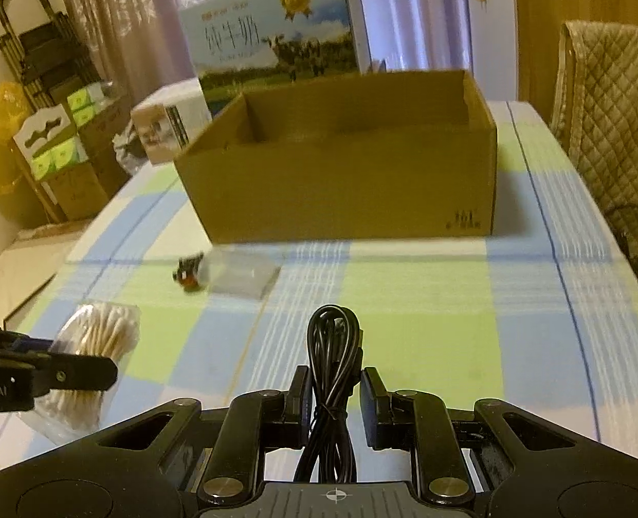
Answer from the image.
Which is farther away in this picture, pixel (182, 167) or the milk carton case at pixel (280, 39)? The milk carton case at pixel (280, 39).
Depth of pixel (482, 351) from the viewer? A rough figure will do. 29 centimeters.
How far is it from pixel (147, 115) over to the milk carton case at pixel (280, 39)? A rough figure will do. 31 centimeters.
